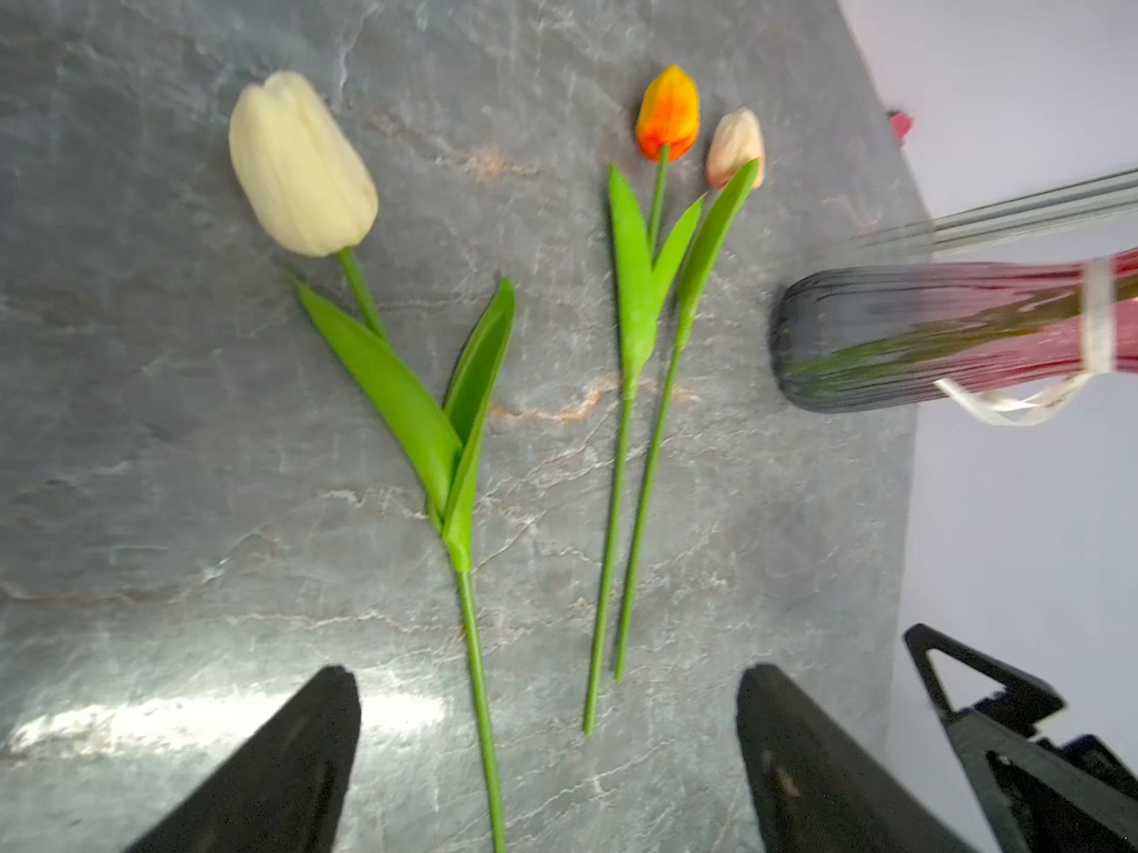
For the cream tulip @ x=737, y=143 versus the yellow tulip @ x=299, y=166, the deeper object is the cream tulip.
